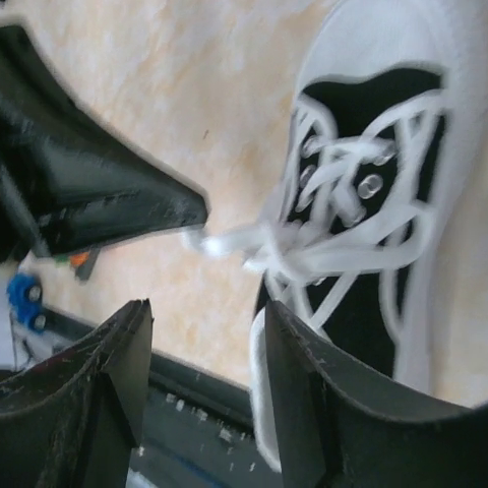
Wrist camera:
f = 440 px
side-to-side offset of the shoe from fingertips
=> Right by 8.0 cm.
